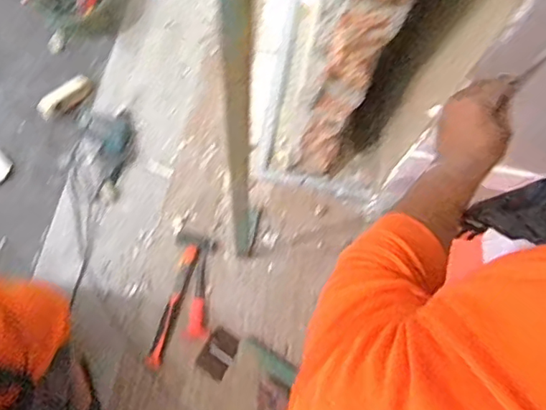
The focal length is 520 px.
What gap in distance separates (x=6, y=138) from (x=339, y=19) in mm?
1133

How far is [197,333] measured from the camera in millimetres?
1422

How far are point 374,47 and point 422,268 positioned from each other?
0.66 m

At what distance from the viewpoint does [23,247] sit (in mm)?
1450

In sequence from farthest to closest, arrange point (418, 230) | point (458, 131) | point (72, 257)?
point (72, 257)
point (458, 131)
point (418, 230)

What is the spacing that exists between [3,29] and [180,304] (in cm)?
118.4

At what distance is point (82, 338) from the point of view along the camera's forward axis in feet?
4.36

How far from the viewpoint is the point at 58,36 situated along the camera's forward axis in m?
1.56

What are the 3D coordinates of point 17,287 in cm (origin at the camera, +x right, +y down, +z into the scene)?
(-64.7, 21.0, 129.3)

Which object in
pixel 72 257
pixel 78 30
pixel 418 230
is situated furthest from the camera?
pixel 78 30

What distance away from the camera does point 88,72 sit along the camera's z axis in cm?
163.6

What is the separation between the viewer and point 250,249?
57.94 inches

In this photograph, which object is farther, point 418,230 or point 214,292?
point 214,292

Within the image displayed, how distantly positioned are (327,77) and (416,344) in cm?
96.2

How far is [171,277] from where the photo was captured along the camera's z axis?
145.5 cm

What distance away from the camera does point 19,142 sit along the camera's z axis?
5.103ft

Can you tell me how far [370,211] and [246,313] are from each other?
0.44 meters

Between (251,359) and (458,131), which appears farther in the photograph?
(251,359)

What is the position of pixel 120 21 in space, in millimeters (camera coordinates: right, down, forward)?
(-486, -582, 1590)

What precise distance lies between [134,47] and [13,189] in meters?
0.57

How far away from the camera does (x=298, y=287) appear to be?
4.835 ft

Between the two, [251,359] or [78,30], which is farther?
[78,30]

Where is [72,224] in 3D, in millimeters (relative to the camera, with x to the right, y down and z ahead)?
(-560, 55, 1423)
